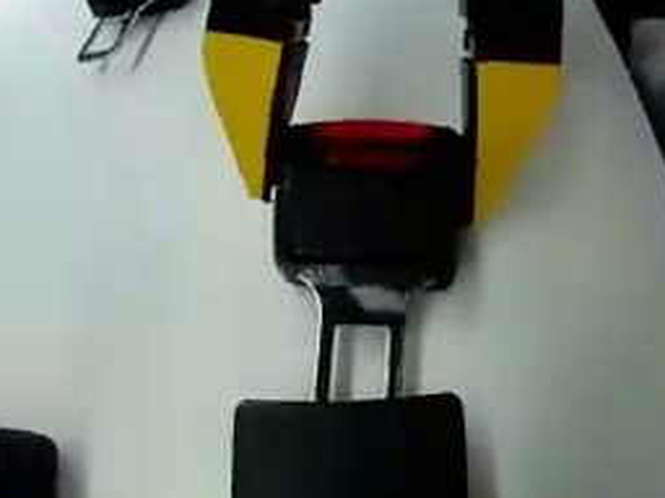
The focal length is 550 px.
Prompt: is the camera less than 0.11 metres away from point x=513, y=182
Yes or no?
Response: no

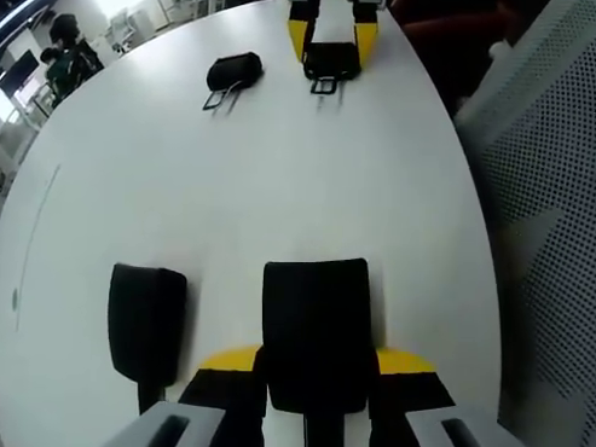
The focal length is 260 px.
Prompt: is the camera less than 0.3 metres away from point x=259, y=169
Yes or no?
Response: yes

